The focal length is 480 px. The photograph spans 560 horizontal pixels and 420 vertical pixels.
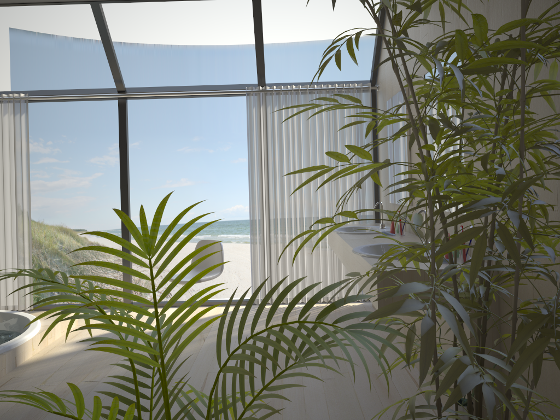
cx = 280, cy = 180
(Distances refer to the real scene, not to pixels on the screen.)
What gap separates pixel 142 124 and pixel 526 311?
14481mm

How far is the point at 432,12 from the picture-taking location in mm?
2926

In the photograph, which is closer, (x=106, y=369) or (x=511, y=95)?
(x=511, y=95)

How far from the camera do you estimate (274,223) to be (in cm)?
466

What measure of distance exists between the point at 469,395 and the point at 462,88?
69 centimetres

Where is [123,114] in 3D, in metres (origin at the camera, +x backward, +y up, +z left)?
(-4.74, 0.66, 1.53)

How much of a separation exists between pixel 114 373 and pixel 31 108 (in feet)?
39.5

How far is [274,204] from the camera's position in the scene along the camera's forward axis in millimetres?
4650

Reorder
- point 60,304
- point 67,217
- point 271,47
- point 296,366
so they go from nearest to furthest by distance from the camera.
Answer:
point 296,366 < point 60,304 < point 67,217 < point 271,47

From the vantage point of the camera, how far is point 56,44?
1359 cm

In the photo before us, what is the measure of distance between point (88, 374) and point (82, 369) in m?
0.12

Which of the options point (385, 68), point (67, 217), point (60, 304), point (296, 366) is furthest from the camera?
point (67, 217)

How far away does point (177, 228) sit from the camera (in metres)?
14.8

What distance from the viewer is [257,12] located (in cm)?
419

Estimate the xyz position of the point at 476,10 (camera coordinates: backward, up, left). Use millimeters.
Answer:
(-2270, 801, -922)

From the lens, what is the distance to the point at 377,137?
474cm

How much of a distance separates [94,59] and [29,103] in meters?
2.22

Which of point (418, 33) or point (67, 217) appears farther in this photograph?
point (67, 217)

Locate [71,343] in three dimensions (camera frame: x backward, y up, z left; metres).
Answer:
(-3.69, -1.24, 1.59)

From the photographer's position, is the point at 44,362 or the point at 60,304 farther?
the point at 60,304

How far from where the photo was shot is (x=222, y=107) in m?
15.0

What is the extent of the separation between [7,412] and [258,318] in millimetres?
2294

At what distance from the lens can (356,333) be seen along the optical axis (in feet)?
3.22
